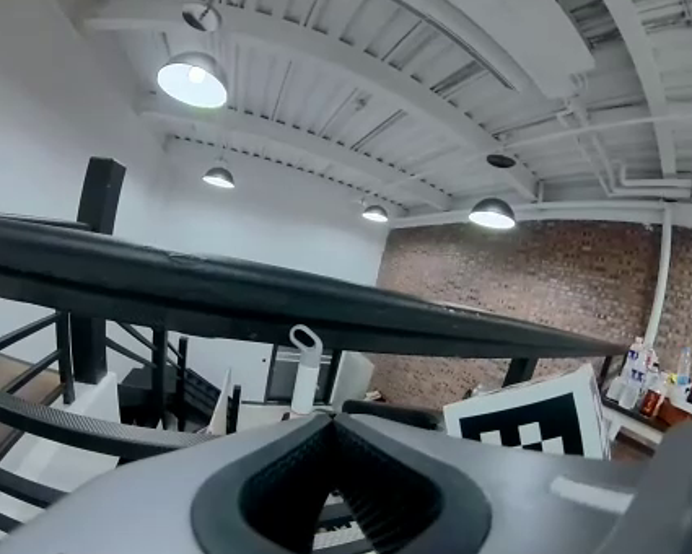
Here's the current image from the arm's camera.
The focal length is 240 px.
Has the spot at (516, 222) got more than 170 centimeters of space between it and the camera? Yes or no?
Yes
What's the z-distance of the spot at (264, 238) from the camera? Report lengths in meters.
The depth is 5.070 meters.
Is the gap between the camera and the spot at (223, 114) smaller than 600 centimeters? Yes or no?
Yes
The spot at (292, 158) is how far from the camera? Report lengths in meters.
I'd estimate 4.750 meters.
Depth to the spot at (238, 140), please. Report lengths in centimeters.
That's 413.7 centimeters.
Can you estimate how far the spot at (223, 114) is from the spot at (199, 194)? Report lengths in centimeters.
Approximately 194.7 centimeters.
